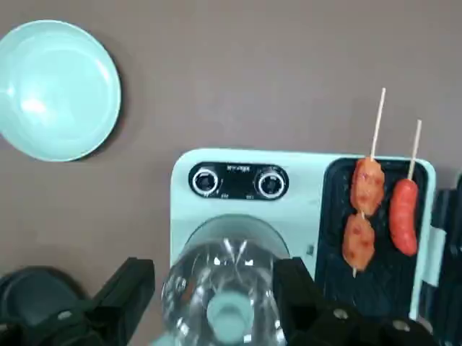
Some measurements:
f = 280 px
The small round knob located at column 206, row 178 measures 3.4 cm across.
